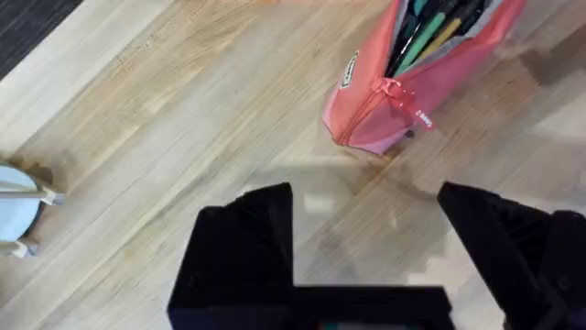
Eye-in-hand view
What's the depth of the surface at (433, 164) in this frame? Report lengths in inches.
Roughly 13.9 inches.
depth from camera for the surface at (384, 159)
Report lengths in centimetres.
The camera is 36.1 centimetres from the surface at (384, 159).
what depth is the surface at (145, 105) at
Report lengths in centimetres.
The surface at (145, 105) sits about 39.8 centimetres away.
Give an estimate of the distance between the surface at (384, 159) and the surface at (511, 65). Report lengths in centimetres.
I'd say 16.7 centimetres.
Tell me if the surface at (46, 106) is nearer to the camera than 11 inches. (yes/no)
no
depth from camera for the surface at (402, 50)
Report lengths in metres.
I'd estimate 0.333 metres.
